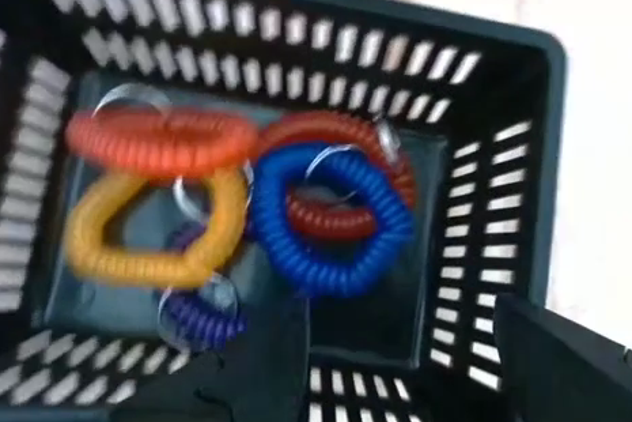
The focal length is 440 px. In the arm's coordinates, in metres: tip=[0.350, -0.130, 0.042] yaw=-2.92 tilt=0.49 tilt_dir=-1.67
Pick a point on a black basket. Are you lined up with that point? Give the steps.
Black basket: pixel (264, 49)
Where the gripper would land: (367, 300)
Error right in the image ≈ -0.036 m
Error up in the image ≈ 0.076 m
Image right, in the arm's axes = (cos(yaw), sin(yaw)) = (cos(-2.92), sin(-2.92)) = (-0.976, -0.220)
Image up, in the arm's axes = (-sin(yaw), cos(yaw)) = (0.220, -0.976)
Move = error right × image right + error up × image up = -0.036 × (-0.976, -0.220) + 0.076 × (0.220, -0.976) = (0.052, -0.066) m
New position = tip + move = (0.350, -0.130) + (0.052, -0.066) = (0.402, -0.196) m
Length of the move = √(0.052² + (-0.066)²) = 0.084 m
Lined up (within 0.02 m)? 0.084 ≥ 0.02, so no
